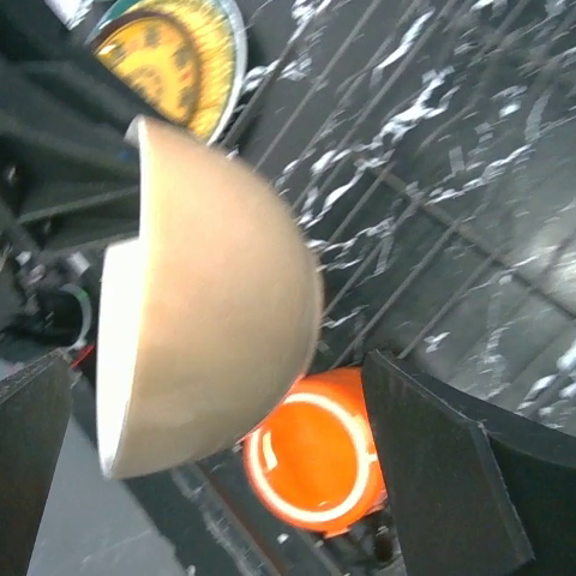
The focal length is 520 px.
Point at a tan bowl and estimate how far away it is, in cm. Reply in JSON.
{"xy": [211, 288], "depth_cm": 12.9}
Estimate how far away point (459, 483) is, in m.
0.090
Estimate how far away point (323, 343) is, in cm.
40.3
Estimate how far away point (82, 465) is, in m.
0.521
